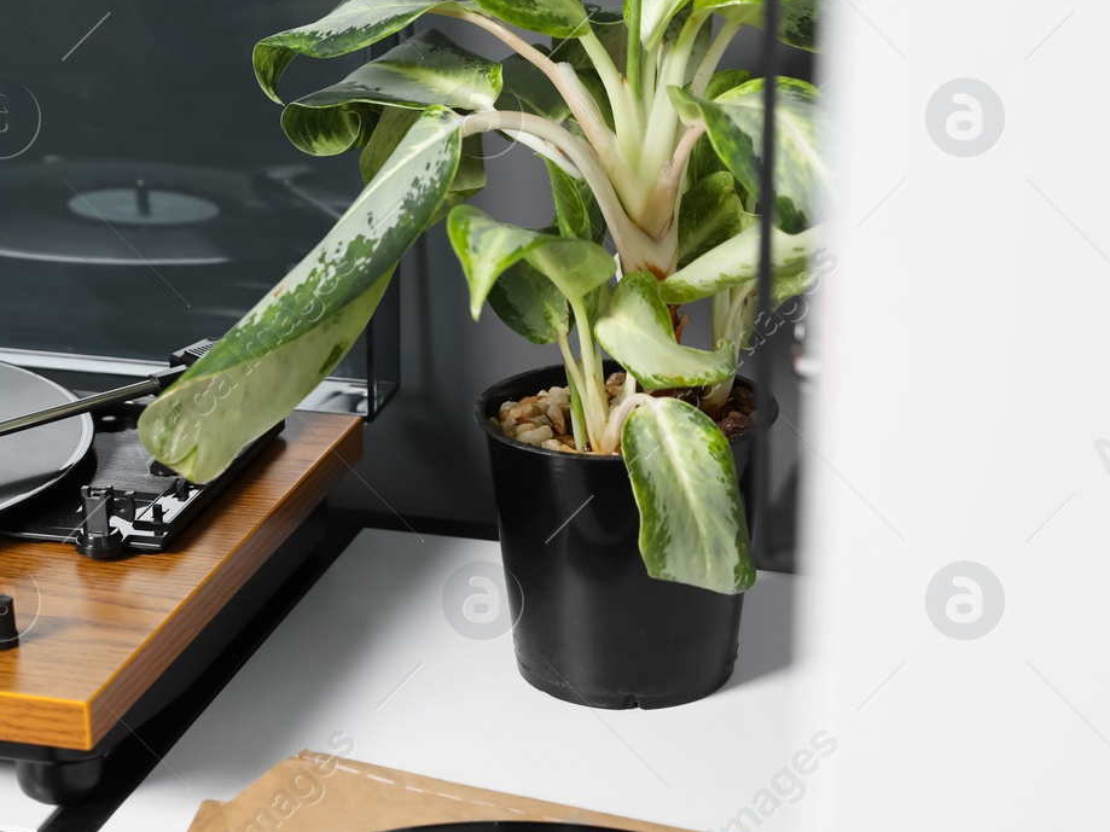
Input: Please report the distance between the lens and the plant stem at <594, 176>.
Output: 120.5 cm
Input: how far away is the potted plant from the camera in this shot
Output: 118.8 cm
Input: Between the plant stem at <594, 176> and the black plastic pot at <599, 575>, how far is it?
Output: 18.6 cm
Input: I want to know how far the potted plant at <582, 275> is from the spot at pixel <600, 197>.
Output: 4.1 cm
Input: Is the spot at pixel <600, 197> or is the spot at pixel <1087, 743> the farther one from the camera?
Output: the spot at pixel <600, 197>
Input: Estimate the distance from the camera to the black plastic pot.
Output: 124.0 cm
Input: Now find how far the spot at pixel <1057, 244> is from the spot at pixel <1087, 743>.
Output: 12.6 cm
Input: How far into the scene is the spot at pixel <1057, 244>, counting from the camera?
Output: 65.2 cm
